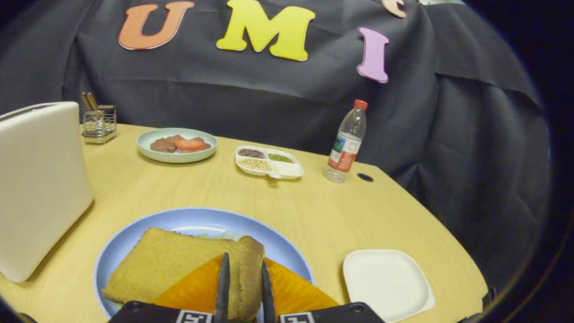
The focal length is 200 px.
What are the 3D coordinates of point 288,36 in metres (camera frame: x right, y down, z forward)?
(0.033, -0.565, 0.652)

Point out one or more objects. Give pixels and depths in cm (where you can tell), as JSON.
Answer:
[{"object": "toaster", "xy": [20, 184]}, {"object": "bread slice", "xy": [188, 265]}, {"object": "blue plate", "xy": [121, 256]}, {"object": "white tray", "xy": [390, 282], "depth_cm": 20.0}]

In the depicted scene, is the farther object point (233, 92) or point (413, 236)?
point (233, 92)

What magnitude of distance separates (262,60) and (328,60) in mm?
268

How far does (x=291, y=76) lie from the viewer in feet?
2.341

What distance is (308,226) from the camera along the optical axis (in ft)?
0.985

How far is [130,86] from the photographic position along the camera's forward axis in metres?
0.565

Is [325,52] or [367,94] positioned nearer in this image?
[325,52]

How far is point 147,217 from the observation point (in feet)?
0.596

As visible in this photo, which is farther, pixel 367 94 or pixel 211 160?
pixel 367 94

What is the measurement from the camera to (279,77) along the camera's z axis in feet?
2.324

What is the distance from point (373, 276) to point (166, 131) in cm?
59.5

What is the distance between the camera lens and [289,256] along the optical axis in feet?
0.645

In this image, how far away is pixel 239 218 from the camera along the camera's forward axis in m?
0.234

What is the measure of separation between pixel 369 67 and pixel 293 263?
887mm

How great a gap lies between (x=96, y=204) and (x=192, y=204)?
0.160 m

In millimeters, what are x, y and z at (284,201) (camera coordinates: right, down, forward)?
(-3, 82, 359)

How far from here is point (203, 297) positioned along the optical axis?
0.072m
